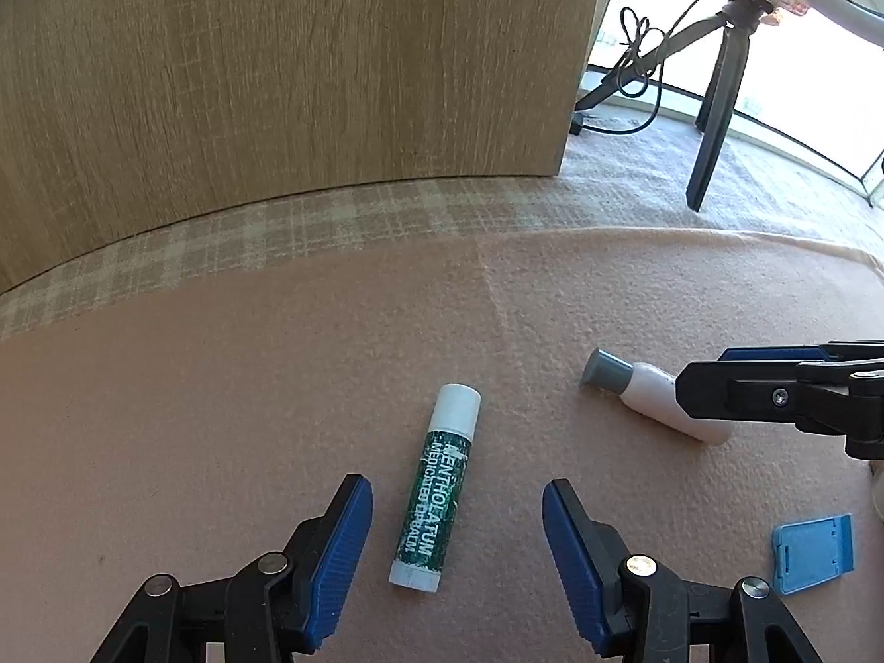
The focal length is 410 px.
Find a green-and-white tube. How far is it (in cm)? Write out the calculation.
Position in the image: (435, 491)
Opposite edges: (415, 481), (459, 492)
Span in pixels = sqrt((459 - 415)^2 + (492 - 481)^2) = 45 px
Physical span ≈ 1.5 cm
Depth = focal length * physical span / span in pixels = 410 * 1.5 / 45 = 13.7 cm
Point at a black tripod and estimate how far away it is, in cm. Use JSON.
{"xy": [714, 120], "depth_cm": 21.0}
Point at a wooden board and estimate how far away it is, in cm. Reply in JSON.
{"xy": [269, 63], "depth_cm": 13.2}
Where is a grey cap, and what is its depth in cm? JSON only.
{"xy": [608, 371], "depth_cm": 15.7}
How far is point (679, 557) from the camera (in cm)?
13.7
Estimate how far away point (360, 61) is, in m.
0.146
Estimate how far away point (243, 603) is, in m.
0.061
